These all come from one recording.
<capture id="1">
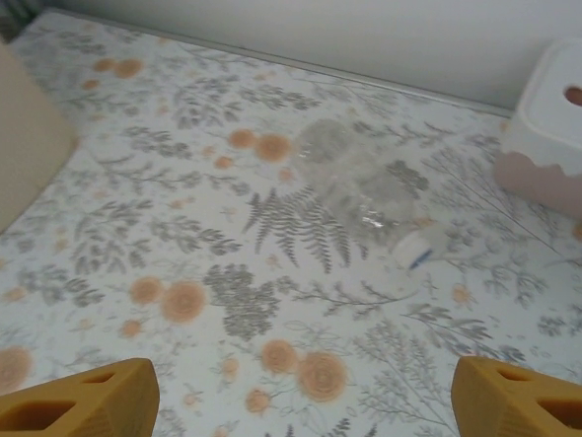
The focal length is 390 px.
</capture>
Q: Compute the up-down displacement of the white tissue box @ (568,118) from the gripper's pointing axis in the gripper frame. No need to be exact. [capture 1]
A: 2 cm up
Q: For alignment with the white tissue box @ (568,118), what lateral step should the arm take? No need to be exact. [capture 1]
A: 21 cm right
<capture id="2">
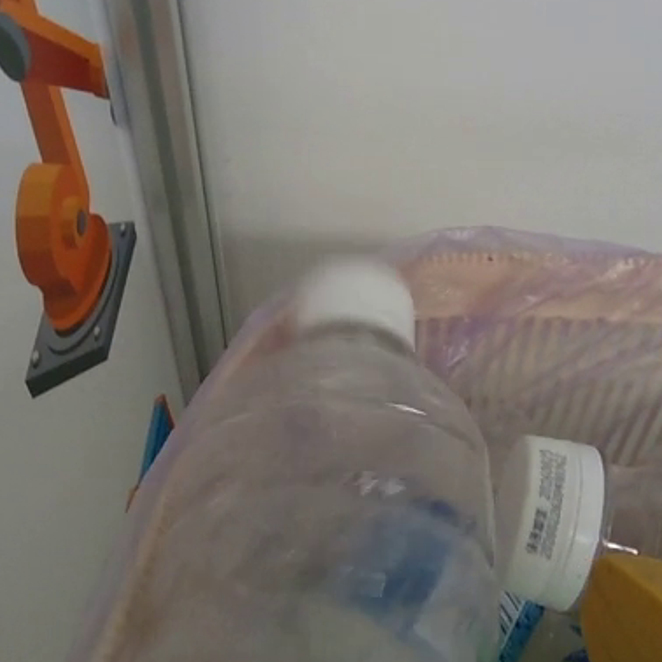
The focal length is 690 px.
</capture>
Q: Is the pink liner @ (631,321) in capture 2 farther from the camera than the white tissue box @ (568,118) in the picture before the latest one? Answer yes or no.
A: No
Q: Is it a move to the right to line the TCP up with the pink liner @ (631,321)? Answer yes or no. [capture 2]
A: Yes
